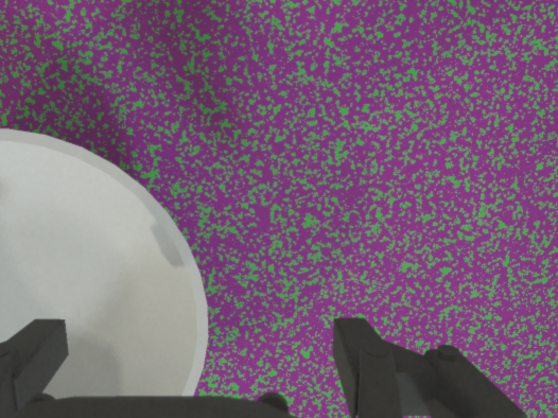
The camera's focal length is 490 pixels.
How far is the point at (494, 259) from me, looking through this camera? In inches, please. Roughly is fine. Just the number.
7
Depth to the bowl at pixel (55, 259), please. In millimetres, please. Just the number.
148
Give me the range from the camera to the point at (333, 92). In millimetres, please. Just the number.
150
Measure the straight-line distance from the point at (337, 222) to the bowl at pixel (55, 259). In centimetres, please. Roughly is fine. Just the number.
9
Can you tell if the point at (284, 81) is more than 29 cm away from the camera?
No
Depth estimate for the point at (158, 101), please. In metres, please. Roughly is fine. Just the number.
0.15
